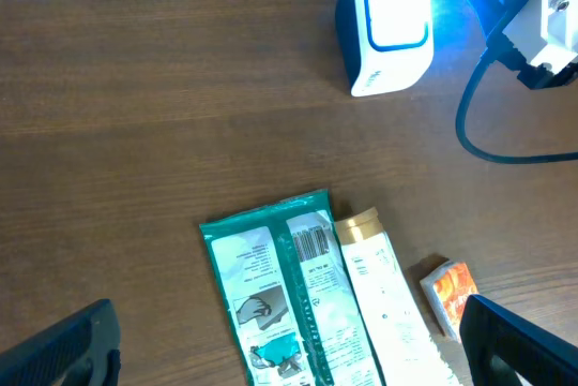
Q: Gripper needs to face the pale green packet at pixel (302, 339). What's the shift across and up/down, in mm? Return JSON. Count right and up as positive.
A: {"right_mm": 10, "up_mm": -213}
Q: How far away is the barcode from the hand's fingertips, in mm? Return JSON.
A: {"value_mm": 278}
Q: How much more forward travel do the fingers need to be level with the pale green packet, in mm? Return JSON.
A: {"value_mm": 179}
